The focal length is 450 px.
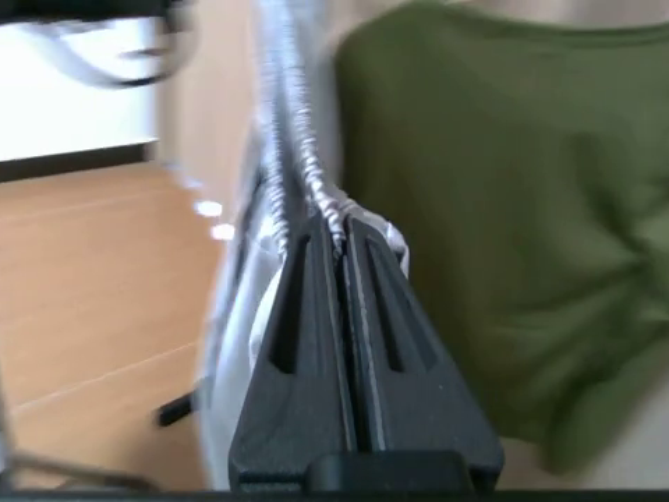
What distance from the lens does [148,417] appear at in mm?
1011

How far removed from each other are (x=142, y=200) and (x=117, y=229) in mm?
184

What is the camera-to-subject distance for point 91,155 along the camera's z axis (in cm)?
176.9

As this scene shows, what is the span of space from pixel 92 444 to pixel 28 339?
0.377 m

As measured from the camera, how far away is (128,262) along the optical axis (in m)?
1.389

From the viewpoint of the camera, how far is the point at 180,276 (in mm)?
1372

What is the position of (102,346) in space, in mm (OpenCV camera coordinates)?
(-602, 248, 1139)

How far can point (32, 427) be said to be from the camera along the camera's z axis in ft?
3.095

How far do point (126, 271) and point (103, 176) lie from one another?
0.594 m

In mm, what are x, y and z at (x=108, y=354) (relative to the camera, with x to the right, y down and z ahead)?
(-578, 266, 1122)

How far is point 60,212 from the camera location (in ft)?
5.057

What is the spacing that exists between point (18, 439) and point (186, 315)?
477 millimetres

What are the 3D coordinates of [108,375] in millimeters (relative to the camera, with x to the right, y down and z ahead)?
(-557, 307, 1079)

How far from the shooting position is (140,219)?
1.565 m

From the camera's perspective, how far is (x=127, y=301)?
126.9cm

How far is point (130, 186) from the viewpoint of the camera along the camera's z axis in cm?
171.4
